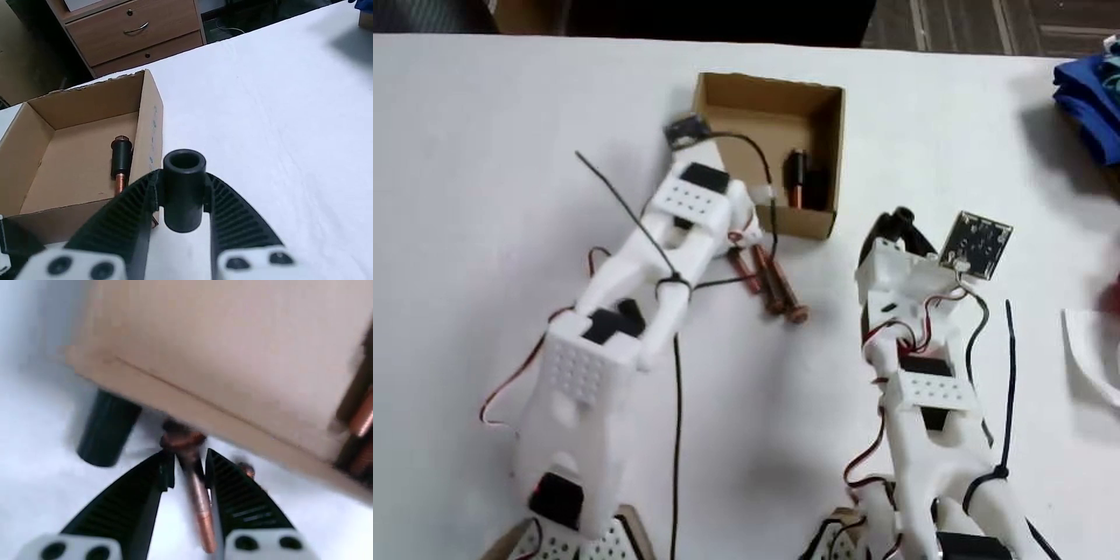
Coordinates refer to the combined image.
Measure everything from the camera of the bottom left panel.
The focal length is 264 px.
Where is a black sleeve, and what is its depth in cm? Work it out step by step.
Pixel: (107, 429)
Endpoints: (85, 422), (126, 439)
Size in pixels = sqrt((126 - 85)**2 + (439 - 422)**2) = 44 px
True size ~ 1.7 cm
Depth = focal length * true size / size in pixels = 264 * 1.7 / 44 = 10.2 cm
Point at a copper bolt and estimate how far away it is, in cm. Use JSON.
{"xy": [197, 496], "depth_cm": 12.2}
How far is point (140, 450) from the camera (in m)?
0.12
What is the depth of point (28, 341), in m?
0.10
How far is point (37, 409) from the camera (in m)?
0.10
